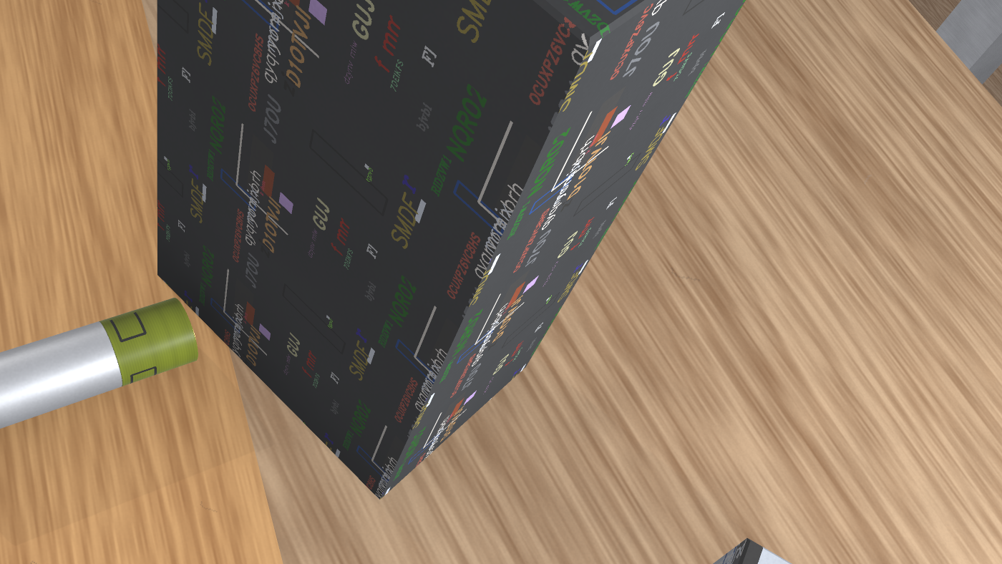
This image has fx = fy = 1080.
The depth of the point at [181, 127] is 25.0 cm.
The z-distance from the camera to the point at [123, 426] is 28.7 cm.
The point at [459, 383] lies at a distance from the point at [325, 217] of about 5.8 cm.
